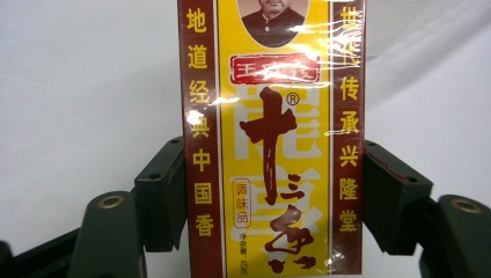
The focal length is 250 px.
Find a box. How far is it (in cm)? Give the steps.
Location: (273, 51)
Edge pixels: (184, 139), (363, 139)
Size in the image = 363 - 184 = 179 px
Physical size ≈ 5.5 cm
Distance = focal length * physical size / size in the image = 250 * 5.5 / 179 = 7.7 cm
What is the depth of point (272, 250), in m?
0.080
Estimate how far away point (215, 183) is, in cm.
7.9
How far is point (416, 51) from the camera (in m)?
0.192
